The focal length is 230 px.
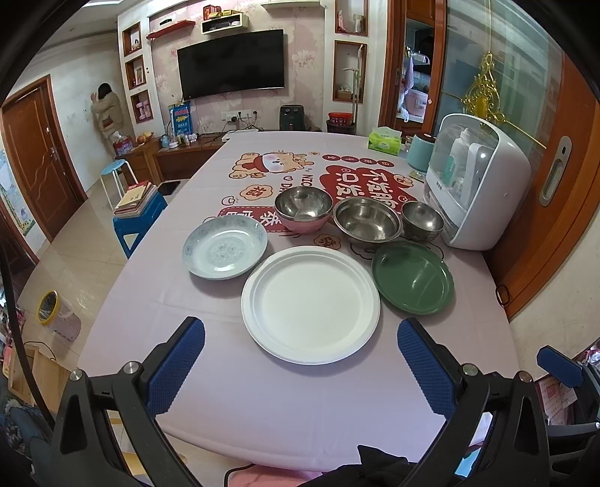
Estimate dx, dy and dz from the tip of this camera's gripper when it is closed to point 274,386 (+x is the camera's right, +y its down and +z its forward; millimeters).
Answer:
(-34, 152, 155)

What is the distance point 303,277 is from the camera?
0.419 m

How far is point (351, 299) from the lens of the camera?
0.386 metres

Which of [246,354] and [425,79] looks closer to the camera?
[246,354]

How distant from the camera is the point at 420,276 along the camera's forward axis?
0.406 metres

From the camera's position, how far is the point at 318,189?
1.637 ft

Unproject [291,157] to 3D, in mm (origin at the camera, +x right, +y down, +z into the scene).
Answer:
(-27, -348, 775)

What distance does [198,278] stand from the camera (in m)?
0.415

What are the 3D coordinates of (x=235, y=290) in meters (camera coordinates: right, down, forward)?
(-0.113, 0.064, 0.400)

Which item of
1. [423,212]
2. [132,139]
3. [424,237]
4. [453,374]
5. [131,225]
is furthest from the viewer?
[132,139]

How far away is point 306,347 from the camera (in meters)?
0.323

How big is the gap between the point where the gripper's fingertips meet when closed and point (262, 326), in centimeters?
23.4

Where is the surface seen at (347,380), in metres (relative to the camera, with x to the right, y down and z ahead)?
(0.070, 0.180, 0.291)

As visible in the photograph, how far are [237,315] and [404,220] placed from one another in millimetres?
386

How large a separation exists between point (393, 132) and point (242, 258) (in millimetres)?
788

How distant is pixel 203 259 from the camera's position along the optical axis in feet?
1.461

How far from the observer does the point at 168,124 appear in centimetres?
200.9

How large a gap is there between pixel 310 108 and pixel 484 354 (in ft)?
7.465

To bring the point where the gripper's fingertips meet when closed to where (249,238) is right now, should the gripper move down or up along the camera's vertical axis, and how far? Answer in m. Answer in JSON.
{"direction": "up", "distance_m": 0.069}

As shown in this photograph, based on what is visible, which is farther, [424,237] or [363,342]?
[424,237]

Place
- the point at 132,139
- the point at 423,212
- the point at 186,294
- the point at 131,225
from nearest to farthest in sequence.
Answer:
the point at 186,294 → the point at 423,212 → the point at 131,225 → the point at 132,139

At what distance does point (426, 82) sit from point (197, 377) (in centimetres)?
243.1

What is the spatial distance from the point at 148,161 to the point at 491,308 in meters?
2.744

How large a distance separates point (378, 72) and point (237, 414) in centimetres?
229.8

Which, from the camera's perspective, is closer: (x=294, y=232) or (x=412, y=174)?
(x=294, y=232)

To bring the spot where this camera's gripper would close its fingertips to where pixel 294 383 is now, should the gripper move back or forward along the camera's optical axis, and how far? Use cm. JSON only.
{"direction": "forward", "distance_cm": 15.9}

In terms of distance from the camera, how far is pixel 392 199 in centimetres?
59.7
